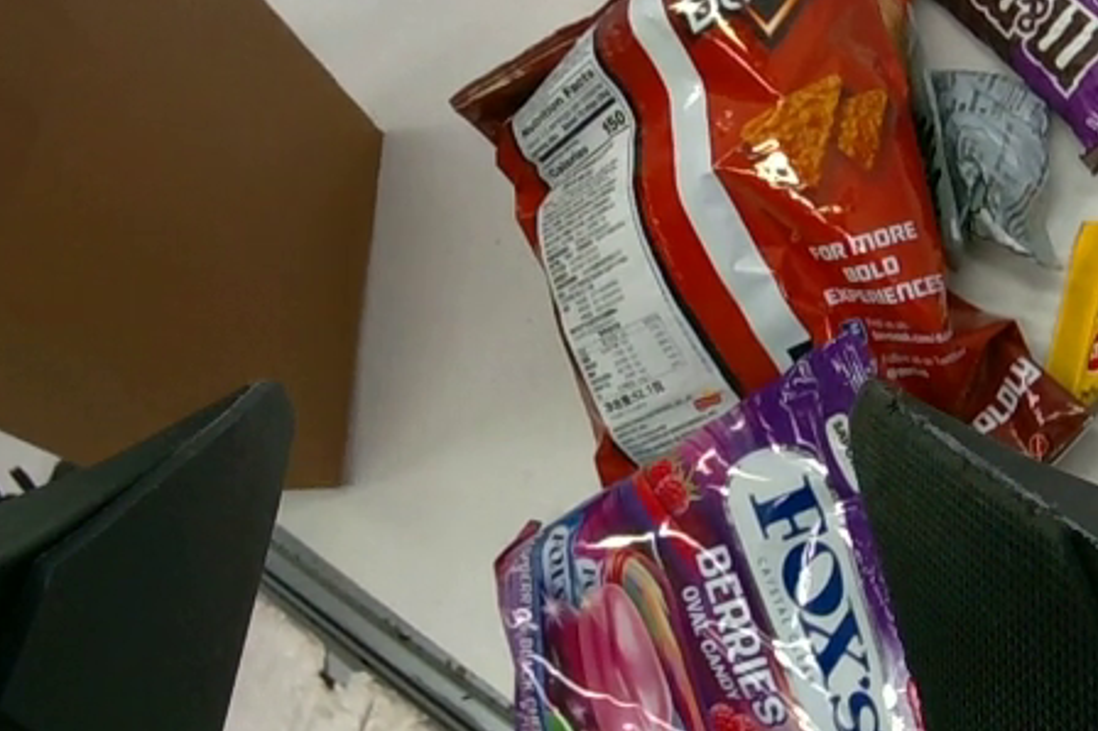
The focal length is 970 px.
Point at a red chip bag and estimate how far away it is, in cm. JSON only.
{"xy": [709, 148], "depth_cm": 30.4}
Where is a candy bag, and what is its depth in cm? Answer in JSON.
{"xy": [714, 680], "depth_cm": 29.5}
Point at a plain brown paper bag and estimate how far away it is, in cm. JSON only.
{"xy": [77, 214], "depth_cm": 35.1}
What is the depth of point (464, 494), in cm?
43.0
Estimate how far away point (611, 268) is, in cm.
33.3
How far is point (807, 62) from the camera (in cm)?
29.3
